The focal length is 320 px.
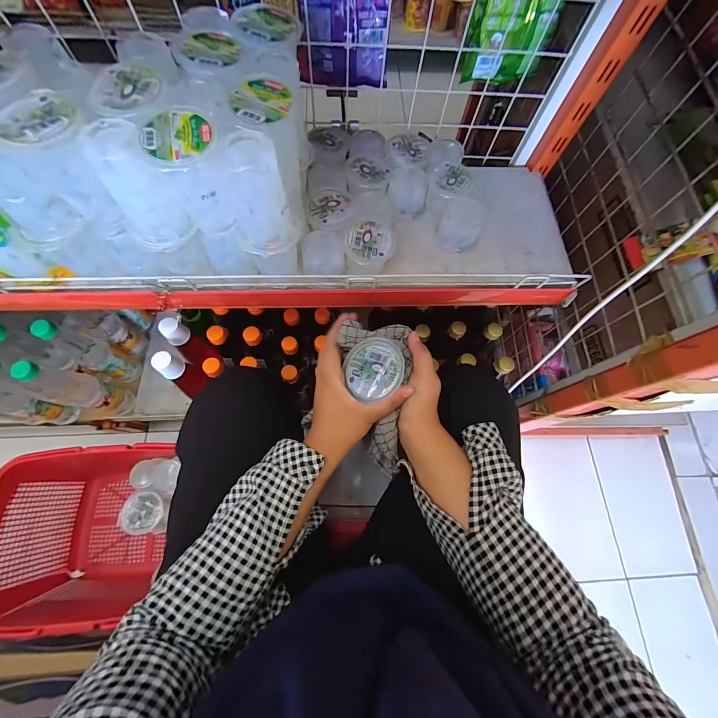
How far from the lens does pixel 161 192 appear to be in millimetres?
304

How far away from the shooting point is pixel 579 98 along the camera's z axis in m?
0.444

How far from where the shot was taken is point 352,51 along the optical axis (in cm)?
48.1

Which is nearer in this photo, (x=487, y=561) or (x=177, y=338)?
(x=487, y=561)

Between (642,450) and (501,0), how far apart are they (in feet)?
3.491

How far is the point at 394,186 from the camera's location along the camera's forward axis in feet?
1.569

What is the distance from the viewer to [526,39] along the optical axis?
0.480 meters

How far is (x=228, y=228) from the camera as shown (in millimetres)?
357

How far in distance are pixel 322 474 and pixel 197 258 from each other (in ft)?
0.978

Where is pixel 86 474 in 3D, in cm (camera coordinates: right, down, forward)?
(-65.4, 27.5, 77.1)

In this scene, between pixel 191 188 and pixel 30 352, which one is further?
pixel 30 352

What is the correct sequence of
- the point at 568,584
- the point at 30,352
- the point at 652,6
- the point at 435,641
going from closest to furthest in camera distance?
the point at 435,641
the point at 568,584
the point at 652,6
the point at 30,352

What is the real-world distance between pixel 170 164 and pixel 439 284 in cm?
33.3

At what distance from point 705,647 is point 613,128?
114.6 cm

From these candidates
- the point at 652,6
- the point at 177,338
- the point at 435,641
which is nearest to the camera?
the point at 435,641

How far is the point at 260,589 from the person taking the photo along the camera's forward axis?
0.304m

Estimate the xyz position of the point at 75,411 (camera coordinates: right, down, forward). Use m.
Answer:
(-0.638, 0.117, 0.724)

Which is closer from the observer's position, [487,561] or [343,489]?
[487,561]

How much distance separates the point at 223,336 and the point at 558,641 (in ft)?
1.917

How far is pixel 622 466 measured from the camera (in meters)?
0.924

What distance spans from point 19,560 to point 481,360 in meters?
1.017

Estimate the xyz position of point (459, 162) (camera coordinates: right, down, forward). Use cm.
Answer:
(15.2, -29.7, 48.6)

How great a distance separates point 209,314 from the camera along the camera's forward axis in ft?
2.097
